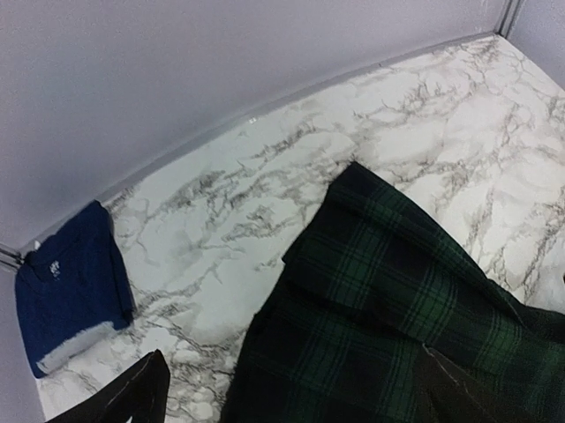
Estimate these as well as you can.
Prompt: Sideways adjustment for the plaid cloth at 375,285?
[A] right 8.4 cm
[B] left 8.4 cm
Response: A

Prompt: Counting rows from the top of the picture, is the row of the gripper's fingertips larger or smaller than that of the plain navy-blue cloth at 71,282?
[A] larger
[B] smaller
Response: A

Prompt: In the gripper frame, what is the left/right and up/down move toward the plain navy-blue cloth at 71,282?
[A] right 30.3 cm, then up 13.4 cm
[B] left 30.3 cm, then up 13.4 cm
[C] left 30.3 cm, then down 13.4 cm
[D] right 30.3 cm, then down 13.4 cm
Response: C

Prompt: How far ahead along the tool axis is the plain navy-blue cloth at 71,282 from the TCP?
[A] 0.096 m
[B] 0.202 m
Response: B

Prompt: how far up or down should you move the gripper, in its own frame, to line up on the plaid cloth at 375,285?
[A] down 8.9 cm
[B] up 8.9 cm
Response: A

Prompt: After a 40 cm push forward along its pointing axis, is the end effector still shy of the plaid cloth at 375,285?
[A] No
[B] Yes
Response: A

